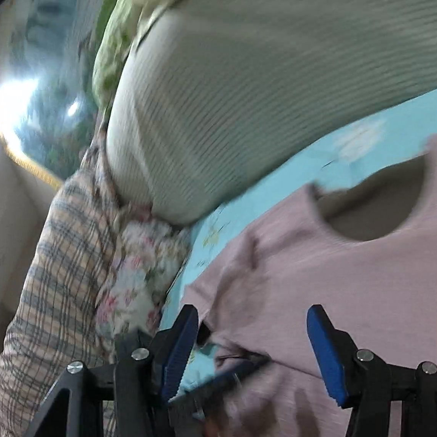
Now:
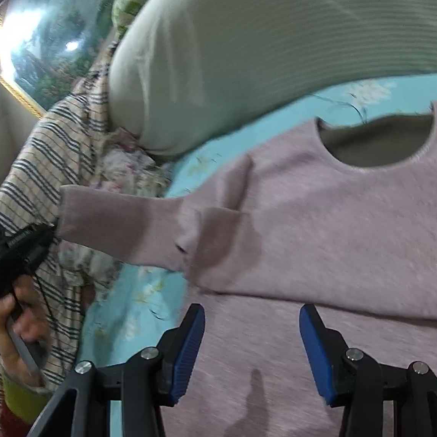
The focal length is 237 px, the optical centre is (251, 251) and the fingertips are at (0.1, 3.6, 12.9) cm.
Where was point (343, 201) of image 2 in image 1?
[344, 277]
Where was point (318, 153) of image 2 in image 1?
[315, 227]
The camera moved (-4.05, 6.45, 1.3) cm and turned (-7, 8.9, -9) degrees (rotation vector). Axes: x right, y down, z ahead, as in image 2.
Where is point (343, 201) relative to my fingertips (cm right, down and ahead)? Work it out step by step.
Match in image 1: (344, 277)
Lens distortion: too large to triangulate
Depth by eye ≈ 20.3 cm
Right of the camera ≈ 8.5 cm
Down from the camera ≈ -4.6 cm
From the fingertips = (right, down, depth) - fingertips = (8.5, -4.6, 20.3) - (0.1, 3.6, 12.9) = (8.4, -8.2, 7.4) cm
Between the fingers? no
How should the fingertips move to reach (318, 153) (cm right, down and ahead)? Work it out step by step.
Match in image 1: (315, 227)
Lens distortion: too large to triangulate
Depth by eye ≈ 25.4 cm
Right of the camera ≈ 7.8 cm
Down from the camera ≈ -11.6 cm
From the fingertips = (right, down, depth) - fingertips = (7.8, -11.6, 25.4) - (0.1, 3.6, 12.9) = (7.7, -15.2, 12.5) cm
Between the fingers? no
